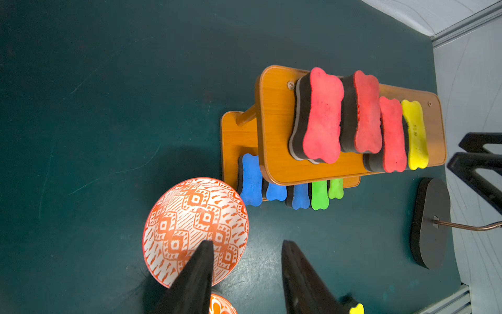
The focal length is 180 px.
Tell me how much farther the gripper must advance to line up with the patterned bowl at pixel (199, 212). Answer in centimeters.
12 centimeters
how much do we translate the arm in the plane normal to the approach direction to target the yellow eraser at pixel (412, 107)
Answer in centimeters.
Right by 17 centimeters, up by 4 centimeters
The patterned bowl at pixel (199, 212) — left of the gripper or not? Answer yes or no.
Yes
